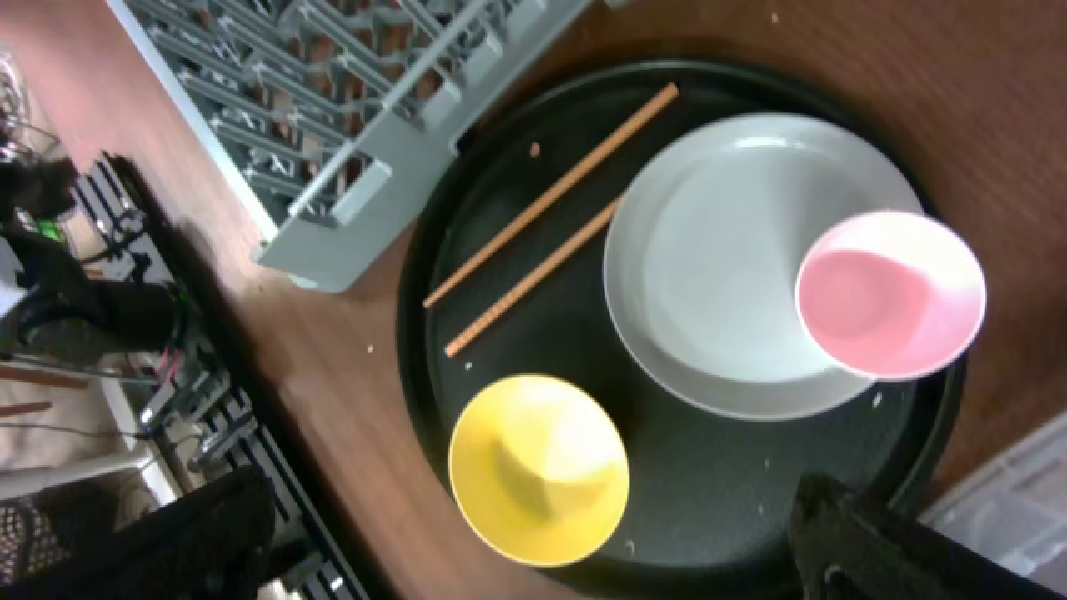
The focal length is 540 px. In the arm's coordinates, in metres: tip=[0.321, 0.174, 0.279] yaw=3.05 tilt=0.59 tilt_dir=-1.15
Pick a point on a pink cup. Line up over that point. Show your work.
Pink cup: pixel (891, 282)
Going straight down, the gripper lands at: (661, 384)
Error right in the image: about 0.120 m
Error up in the image: about 0.058 m
Image right, in the arm's axes = (cos(yaw), sin(yaw)) = (cos(3.05), sin(3.05)) = (-0.996, 0.091)
Image up, in the arm's axes = (-sin(yaw), cos(yaw)) = (-0.091, -0.996)
Move = error right * image right + error up * image up = 0.120 * (-0.996, 0.091) + 0.058 * (-0.091, -0.996) = (-0.125, -0.047) m
New position = tip + move = (0.321, 0.174) + (-0.125, -0.047) = (0.196, 0.127) m
Distance to move = sqrt((-0.125)^2 + (-0.047)^2) = 0.134 m
Lined up to begin with (within 0.02 m)? 0.134 >= 0.02, so no
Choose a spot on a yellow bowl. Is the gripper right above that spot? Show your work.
Yellow bowl: pixel (539, 474)
Going straight down, the gripper lands at: (661, 384)
Error right in the image: about -0.087 m
Error up in the image: about -0.067 m
Image right, in the arm's axes = (cos(yaw), sin(yaw)) = (cos(3.05), sin(3.05)) = (-0.996, 0.091)
Image up, in the arm's axes = (-sin(yaw), cos(yaw)) = (-0.091, -0.996)
Move = error right * image right + error up * image up = -0.087 * (-0.996, 0.091) + (-0.067) * (-0.091, -0.996) = (0.093, 0.059) m
New position = tip + move = (0.321, 0.174) + (0.093, 0.059) = (0.414, 0.233) m
Distance to move = sqrt(0.093^2 + 0.059^2) = 0.110 m
Lined up (within 0.02 m)? 0.110 >= 0.02, so no
